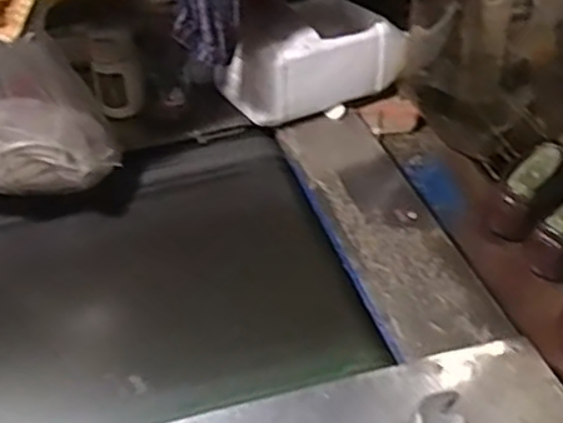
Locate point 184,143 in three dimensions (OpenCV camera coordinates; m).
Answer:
(-0.145, -0.102, 1.074)

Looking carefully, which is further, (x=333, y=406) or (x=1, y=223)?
(x=1, y=223)

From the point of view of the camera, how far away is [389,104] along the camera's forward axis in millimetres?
1151

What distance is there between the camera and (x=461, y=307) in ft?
2.691

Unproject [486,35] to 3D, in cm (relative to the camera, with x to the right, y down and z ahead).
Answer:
(26.4, -22.9, 95.9)

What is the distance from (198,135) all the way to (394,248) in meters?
0.361

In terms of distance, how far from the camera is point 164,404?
29.99 inches

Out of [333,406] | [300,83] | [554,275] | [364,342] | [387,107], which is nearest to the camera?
[333,406]

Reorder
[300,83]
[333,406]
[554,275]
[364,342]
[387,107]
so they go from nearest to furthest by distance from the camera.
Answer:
[333,406] → [364,342] → [554,275] → [300,83] → [387,107]

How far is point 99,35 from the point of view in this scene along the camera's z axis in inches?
41.10

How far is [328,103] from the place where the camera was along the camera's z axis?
3.625 ft

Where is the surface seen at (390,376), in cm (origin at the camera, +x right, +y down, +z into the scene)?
(10.8, 16.3, 73.5)

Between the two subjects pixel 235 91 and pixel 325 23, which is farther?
pixel 325 23

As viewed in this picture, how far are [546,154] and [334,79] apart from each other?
310mm

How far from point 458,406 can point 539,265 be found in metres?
0.302

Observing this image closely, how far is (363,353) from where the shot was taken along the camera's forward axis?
2.574 feet

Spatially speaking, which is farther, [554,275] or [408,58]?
[408,58]

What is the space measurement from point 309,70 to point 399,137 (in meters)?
0.202

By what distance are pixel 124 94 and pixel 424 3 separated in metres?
0.462

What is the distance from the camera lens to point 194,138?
1.081 m

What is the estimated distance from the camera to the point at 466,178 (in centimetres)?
109.4

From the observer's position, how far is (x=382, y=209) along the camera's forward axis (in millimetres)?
951

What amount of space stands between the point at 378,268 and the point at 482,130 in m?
0.356
